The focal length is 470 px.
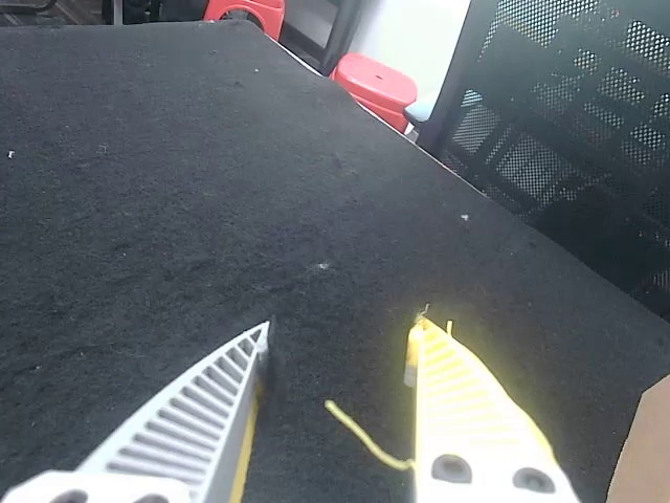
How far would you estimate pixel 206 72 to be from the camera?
397 mm

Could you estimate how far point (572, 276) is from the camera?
1.262 ft

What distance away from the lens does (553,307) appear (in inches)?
13.70

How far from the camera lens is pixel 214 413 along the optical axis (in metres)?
0.09

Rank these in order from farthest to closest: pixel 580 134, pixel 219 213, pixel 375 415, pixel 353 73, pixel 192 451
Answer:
pixel 353 73, pixel 580 134, pixel 219 213, pixel 375 415, pixel 192 451

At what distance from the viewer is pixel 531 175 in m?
0.55

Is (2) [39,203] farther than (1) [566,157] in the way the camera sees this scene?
No

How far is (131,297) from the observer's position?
23.1 cm

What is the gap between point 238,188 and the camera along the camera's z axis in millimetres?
313

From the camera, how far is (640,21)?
0.43 m

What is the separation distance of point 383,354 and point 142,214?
15.6 cm

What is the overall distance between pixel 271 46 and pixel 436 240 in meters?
0.27

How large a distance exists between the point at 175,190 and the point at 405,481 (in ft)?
0.67

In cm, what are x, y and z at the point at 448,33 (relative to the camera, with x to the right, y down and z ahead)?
(37.1, -63.2, 141.9)

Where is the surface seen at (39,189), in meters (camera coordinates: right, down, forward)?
(-0.152, -0.030, 0.256)

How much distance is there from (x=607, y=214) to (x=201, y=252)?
0.47 meters

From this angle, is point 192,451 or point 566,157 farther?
point 566,157

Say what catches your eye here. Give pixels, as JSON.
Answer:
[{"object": "mesh chair", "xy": [565, 115]}]
